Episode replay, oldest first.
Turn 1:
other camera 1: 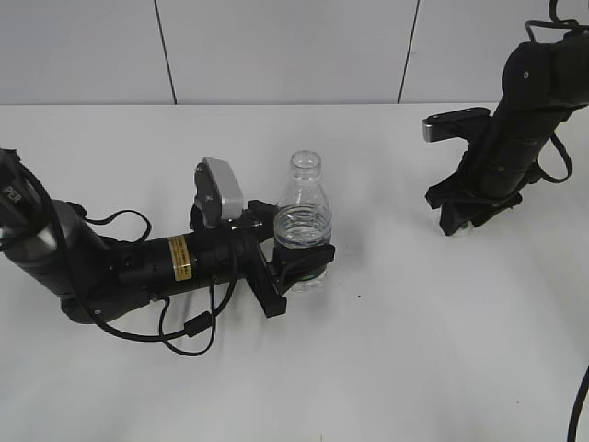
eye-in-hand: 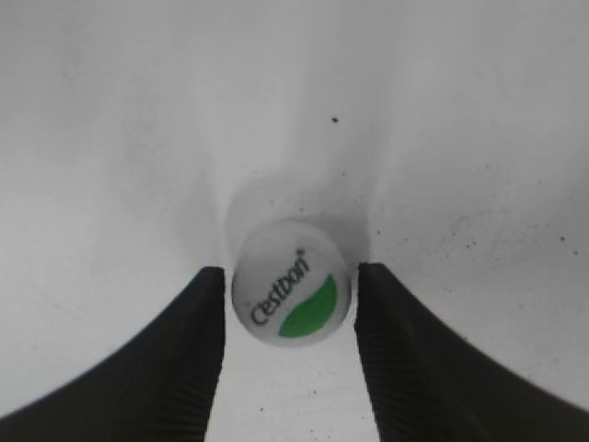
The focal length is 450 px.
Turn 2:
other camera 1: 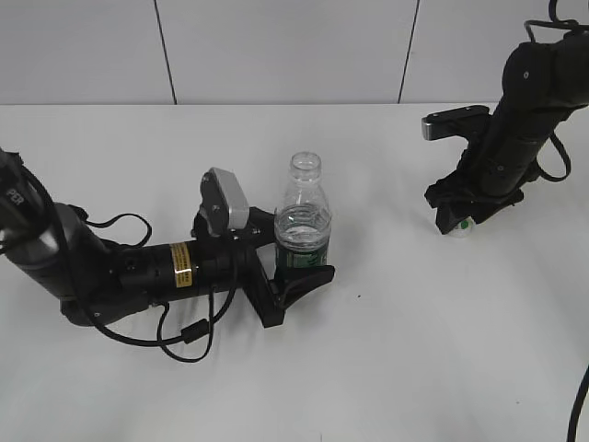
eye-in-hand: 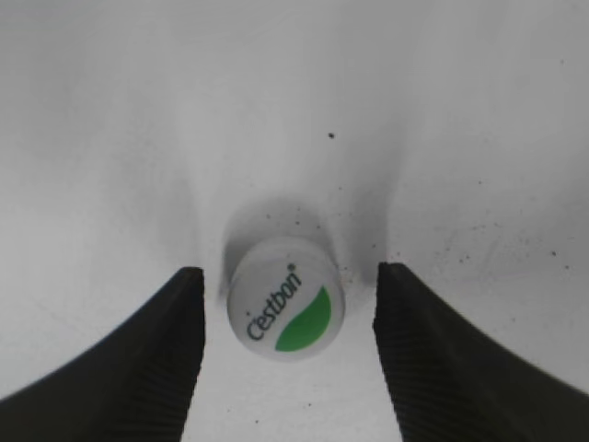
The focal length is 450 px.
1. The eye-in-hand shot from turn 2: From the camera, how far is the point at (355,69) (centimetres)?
Approximately 10.6 centimeters
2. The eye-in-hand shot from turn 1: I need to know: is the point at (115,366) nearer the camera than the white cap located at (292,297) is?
Yes
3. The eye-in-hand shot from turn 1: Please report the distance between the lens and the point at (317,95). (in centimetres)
Approximately 10.7 centimeters
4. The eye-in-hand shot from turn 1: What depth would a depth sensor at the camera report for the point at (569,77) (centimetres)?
Approximately 10.4 centimeters
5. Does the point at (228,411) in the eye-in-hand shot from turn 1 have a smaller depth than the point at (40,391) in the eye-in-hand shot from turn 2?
No
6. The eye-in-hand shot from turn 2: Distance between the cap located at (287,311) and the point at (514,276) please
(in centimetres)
Approximately 6.0 centimeters
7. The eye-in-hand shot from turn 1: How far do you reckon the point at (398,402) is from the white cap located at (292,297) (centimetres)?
Approximately 3.5 centimeters
